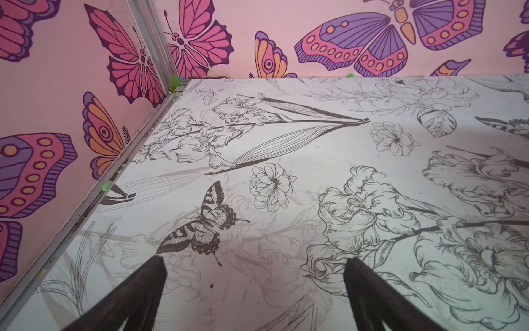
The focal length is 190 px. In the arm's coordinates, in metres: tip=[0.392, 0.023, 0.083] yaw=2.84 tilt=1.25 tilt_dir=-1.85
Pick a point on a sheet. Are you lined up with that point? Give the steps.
Sheet: at (281, 177)
Where the gripper would land if it went straight down: (262, 299)
Offset right in the picture ≈ 0.027 m
Offset up in the picture ≈ 0.112 m
Picture right, in the arm's axes = (cos(yaw), sin(yaw)) = (cos(2.84), sin(2.84)) = (-0.955, 0.297)
Picture up, in the arm's axes = (-sin(yaw), cos(yaw)) = (-0.297, -0.955)
Move = offset right · picture right + offset up · picture up = 0.027 · (-0.955, 0.297) + 0.112 · (-0.297, -0.955) = (-0.059, -0.099) m
Goal = tip + move = (0.392, 0.023) + (-0.059, -0.099) = (0.333, -0.076) m
Length of the move = √((-0.059)² + (-0.099)²) = 0.115 m
Lined up (within 0.02 m)? 0.115 ≥ 0.02, so no
